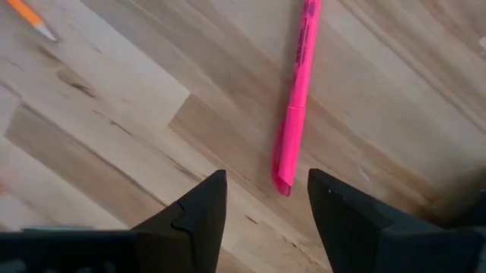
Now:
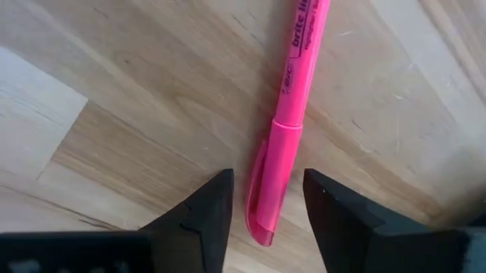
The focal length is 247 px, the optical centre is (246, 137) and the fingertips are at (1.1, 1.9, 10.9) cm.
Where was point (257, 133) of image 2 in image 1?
[279, 116]
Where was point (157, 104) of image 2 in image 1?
[224, 96]
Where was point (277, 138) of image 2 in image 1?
[290, 116]
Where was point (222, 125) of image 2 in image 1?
[259, 109]
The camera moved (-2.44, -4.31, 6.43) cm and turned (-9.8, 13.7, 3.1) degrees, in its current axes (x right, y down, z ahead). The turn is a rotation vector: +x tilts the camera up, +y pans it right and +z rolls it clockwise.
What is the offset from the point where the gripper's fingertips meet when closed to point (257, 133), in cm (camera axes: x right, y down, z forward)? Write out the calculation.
In image 1: (279, 116)
Lens distortion: small
With the camera's turn undone = (279, 116) rotated by (9.8, -13.7, -3.1) degrees = (217, 72)
Disparity in y = 72 - 133 = -61 px
Pixels from centre = 72 - 137 = -65 px
Depth = (focal length * move down - pixels from centre * move ahead) / disparity = (247 * (-4.31) - (-65) * 6.43) / (-61) = (-1064.57 - (-417.95)) / (-61) = -646.62 / (-61) = 10.6 cm
Right of the camera = (x - centre x) * depth / focal length = (257 - 246) * 10.6 / 247 = 0.5 cm
Down from the camera = (y - centre y) * depth / focal length = (133 - 137) * 10.6 / 247 = -0.2 cm
Offset = (right, down, depth) - fingertips = (0.5, -0.2, 10.6) - (1.1, 1.9, 10.9) = (-0.6, -2.1, -0.3) cm
Between the fingers? no
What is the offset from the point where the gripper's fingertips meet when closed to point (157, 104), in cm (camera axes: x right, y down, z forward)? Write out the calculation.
In image 1: (224, 96)
Lens distortion: small
With the camera's turn undone = (224, 96) rotated by (9.8, -13.7, -3.1) degrees = (156, 50)
Disparity in y = 50 - 104 = -54 px
Pixels from centre = 50 - 137 = -87 px
Depth = (focal length * move down - pixels from centre * move ahead) / disparity = (247 * (-4.31) - (-87) * 6.43) / (-54) = (-1064.57 - (-559.41)) / (-54) = -505.16 / (-54) = 9.4 cm
Right of the camera = (x - centre x) * depth / focal length = (157 - 246) * 9.4 / 247 = -3.4 cm
Down from the camera = (y - centre y) * depth / focal length = (104 - 137) * 9.4 / 247 = -1.3 cm
Offset = (right, down, depth) - fingertips = (-3.4, -1.3, 9.4) - (1.1, 1.9, 10.9) = (-4.5, -3.2, -1.5) cm
Between the fingers? no
